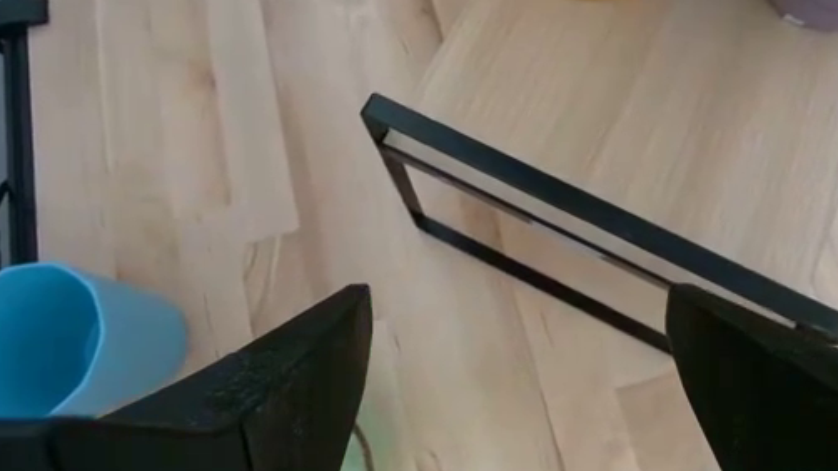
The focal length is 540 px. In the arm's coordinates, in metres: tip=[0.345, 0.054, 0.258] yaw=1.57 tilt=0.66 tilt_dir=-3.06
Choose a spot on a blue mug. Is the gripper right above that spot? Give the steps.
Blue mug: pixel (65, 341)
Spot straight below the gripper: (516, 354)
Error right in the image: about -0.297 m
Error up in the image: about 0.007 m
Image right, in the arm's axes = (cos(yaw), sin(yaw)) = (cos(1.57), sin(1.57)) = (0.001, 1.000)
Image up, in the arm's axes = (-sin(yaw), cos(yaw)) = (-1.000, 0.001)
Move = error right * image right + error up * image up = -0.297 * (0.001, 1.000) + 0.007 * (-1.000, 0.001) = (-0.007, -0.297) m
Goal = tip + move = (0.345, 0.054) + (-0.007, -0.297) = (0.338, -0.243) m
Distance to move = sqrt((-0.007)^2 + (-0.297)^2) = 0.297 m
Lined up (within 0.02 m)? 0.297 >= 0.02, so no
